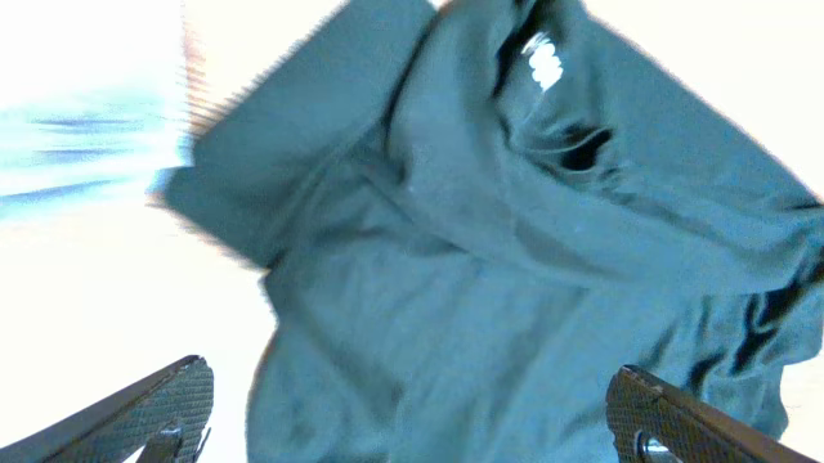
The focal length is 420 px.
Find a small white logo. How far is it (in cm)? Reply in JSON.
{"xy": [545, 63], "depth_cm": 28.0}
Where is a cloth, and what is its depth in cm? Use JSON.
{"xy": [522, 226], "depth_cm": 30.1}
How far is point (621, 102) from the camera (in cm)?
30.5
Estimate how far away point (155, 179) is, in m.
0.22
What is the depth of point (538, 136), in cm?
29.0
